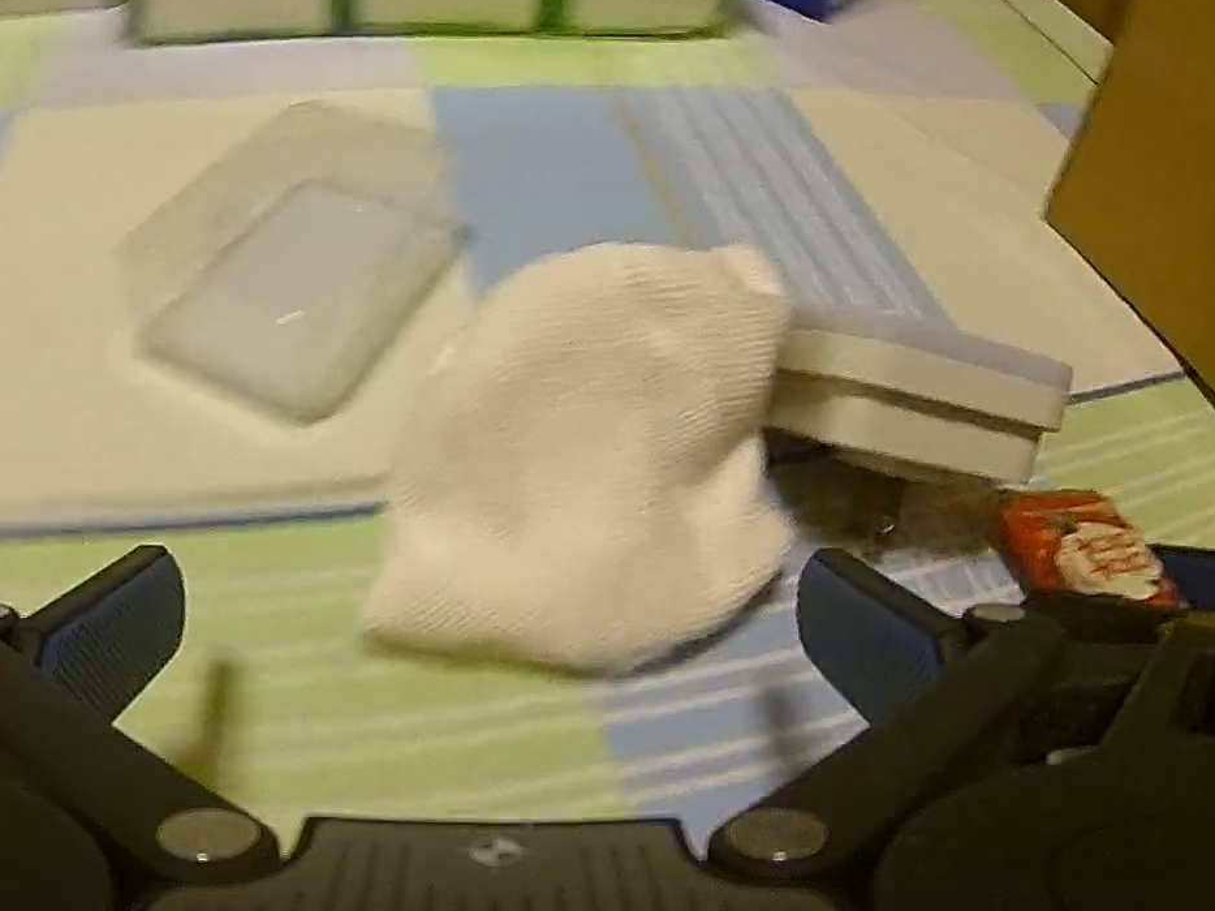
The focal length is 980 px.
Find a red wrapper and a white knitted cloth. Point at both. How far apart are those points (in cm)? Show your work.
Red wrapper: at (1065, 542), depth ~ 19.9 cm
White knitted cloth: at (581, 514), depth ~ 18.1 cm
Offset in the image plane ~ 12.0 cm
Depth offset = 19.9 - 18.1 = 1.8 cm
Total distance = sqrt(offset in the image plane**2 + depth offset**2) = sqrt(12.0**2 + 1.8**2) = 12.1 cm
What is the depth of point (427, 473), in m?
0.18
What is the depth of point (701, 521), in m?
0.19
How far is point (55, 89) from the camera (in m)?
0.32
